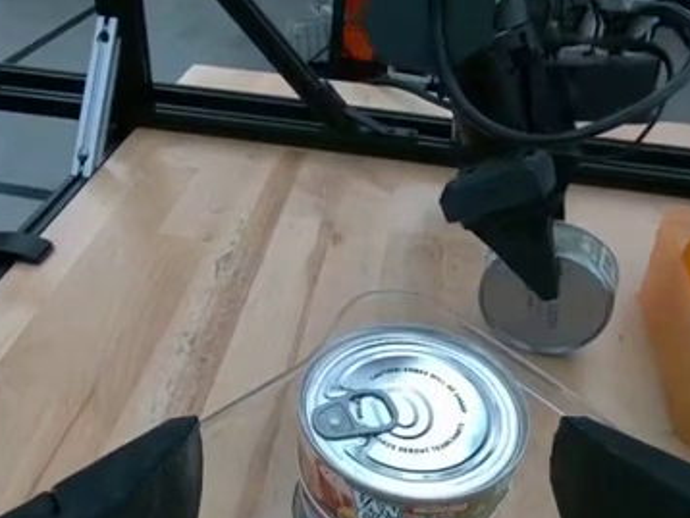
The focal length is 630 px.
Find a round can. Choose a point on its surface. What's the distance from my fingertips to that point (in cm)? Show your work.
Where the fingertips would meet: at (373, 441), depth ≈ 10.9 cm
Round can: at (552, 328), depth ≈ 40.9 cm
Ahead = object depth - fingertip depth = 40.9 - 10.9 = 30.0 cm
Right of the fingertips ≈ 14.6 cm
Down from the fingertips ≈ -2.2 cm
Total distance = √(ahead² + right² + down²) = √(30.0² + 14.6² + (-2.2)²) = 33.4 cm
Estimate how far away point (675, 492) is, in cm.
7.4
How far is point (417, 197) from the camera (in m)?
0.57
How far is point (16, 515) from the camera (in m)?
0.07
